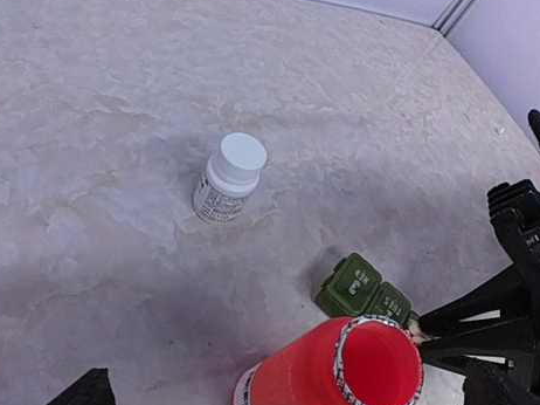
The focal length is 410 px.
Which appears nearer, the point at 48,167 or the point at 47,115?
the point at 48,167

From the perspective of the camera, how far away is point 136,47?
1.120 feet

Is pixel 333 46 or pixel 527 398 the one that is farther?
pixel 333 46

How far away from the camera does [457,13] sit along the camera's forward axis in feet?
2.437

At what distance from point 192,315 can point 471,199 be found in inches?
13.33

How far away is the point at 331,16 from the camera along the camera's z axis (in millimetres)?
542

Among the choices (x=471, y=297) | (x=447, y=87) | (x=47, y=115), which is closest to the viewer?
(x=471, y=297)

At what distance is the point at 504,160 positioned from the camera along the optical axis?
1.709 ft

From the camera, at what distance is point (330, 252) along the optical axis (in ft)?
0.985

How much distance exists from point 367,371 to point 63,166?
0.719 feet

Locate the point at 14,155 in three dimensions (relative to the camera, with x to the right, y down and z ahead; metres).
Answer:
(-0.169, -0.030, 0.237)

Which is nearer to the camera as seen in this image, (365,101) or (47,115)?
(47,115)

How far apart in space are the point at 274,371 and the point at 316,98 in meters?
0.300

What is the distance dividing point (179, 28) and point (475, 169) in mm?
381

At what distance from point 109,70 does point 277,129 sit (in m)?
0.153

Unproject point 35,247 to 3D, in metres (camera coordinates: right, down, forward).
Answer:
(-0.136, 0.027, 0.212)

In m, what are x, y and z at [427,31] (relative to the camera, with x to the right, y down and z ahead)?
(0.297, -0.324, 0.697)

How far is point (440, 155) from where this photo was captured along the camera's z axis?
17.64 inches

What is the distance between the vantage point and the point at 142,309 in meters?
0.221

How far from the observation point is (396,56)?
556mm

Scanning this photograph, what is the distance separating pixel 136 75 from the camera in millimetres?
322

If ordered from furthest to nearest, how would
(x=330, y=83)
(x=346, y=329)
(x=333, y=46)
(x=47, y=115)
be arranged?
(x=333, y=46), (x=330, y=83), (x=47, y=115), (x=346, y=329)

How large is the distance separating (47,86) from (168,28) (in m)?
0.147
